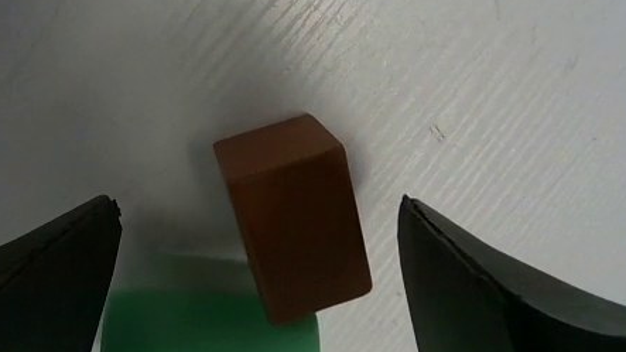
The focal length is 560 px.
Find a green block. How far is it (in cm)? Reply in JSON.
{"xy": [174, 345], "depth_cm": 14.7}
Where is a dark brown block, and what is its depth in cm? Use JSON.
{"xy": [284, 168], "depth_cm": 13.3}
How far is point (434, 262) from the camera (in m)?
0.11
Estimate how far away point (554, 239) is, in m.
0.20
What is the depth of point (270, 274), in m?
0.14
